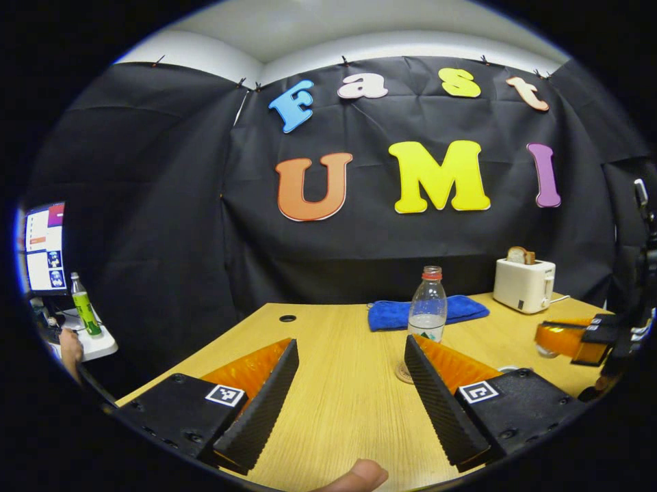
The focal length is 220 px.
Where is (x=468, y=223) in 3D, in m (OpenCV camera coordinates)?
(0.448, -0.085, 0.599)

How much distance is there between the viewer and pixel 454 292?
633mm

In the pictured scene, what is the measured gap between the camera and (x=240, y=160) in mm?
822

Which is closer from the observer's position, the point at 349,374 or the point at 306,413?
the point at 306,413

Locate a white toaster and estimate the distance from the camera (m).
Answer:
(524, 283), 0.403 m

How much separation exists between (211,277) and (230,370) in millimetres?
749

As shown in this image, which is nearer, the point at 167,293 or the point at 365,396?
the point at 365,396

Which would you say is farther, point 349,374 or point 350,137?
point 350,137

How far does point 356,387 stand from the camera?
27.9 centimetres

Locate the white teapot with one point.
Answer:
[508, 369]

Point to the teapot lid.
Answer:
(540, 351)

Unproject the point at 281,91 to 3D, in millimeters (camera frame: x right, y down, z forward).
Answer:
(-274, -910, 851)

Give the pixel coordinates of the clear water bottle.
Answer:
(428, 307)

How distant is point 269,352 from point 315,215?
65.4 cm

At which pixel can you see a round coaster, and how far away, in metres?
[401, 374], 0.299 metres

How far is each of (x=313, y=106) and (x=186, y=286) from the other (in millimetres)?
978

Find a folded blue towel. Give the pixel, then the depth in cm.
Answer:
(389, 316), 53.7 cm

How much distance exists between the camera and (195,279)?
67.9cm

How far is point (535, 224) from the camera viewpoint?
52.3cm

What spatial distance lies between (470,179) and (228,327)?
108.8 centimetres

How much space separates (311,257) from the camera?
737mm

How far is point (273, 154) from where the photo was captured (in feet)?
2.70

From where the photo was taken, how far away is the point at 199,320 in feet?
2.18
